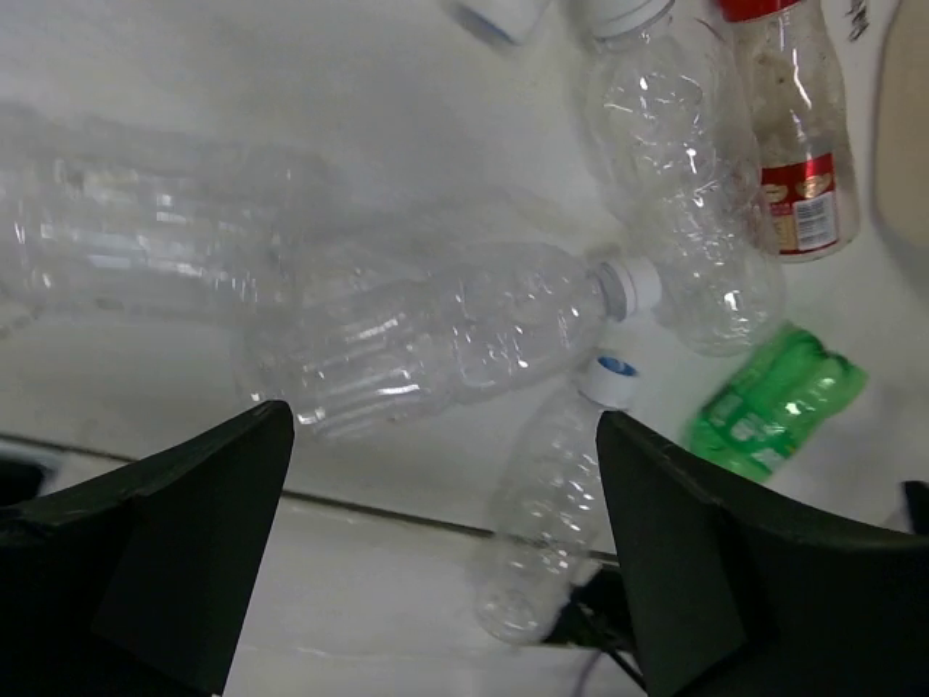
[request] Tell me the sideways offset of the green bottle @ (794, 384) relative to the end effector.
[1] left 23 cm [2] right 23 cm
[reply] [2] right 23 cm
[request] Is the red-capped bottle @ (786, 51) right of the gripper or left of it?
[1] right [2] left
[reply] [1] right
[request] What's the sideways correction so the jaws line up with the white cap @ (607, 384)?
[1] right 9 cm [2] left 9 cm
[reply] [1] right 9 cm
[request] How much reach is still needed along the approach axis to get level with the green bottle @ (794, 384)?
[1] 59 cm [2] 29 cm [3] 15 cm [4] 120 cm
[reply] [3] 15 cm
[request] Determine if the end effector, advanced 5 cm along its pointing direction, would still be short of the white cap @ (607, 384).
[1] No [2] Yes
[reply] [2] Yes
